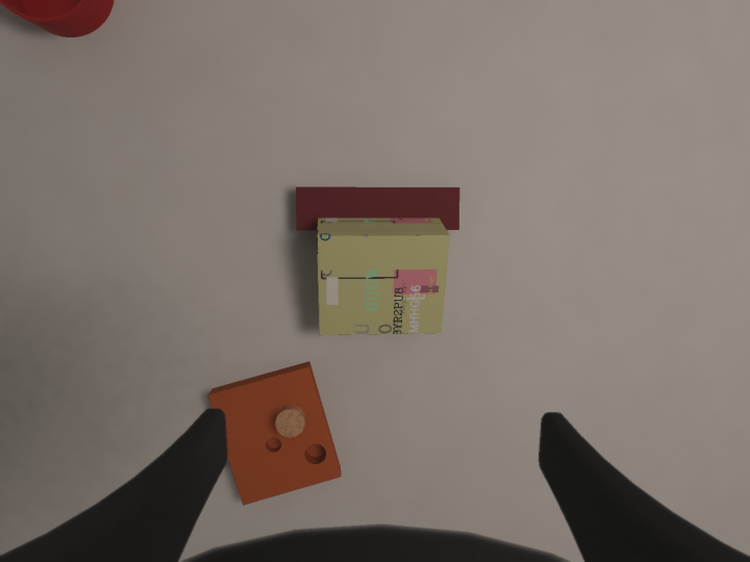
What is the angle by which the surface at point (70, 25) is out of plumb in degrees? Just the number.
3

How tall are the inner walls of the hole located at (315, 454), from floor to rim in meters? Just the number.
0.015

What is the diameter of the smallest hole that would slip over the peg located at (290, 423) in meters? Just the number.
0.024

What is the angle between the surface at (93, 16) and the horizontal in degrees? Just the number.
87

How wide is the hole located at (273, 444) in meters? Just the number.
0.014

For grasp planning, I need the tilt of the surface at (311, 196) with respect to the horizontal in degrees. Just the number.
0

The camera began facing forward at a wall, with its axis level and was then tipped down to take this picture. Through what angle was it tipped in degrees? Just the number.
82

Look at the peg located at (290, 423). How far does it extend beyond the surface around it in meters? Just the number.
0.012

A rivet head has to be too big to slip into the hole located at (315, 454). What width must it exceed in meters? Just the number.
0.019

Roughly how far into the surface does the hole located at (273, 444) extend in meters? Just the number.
0.009

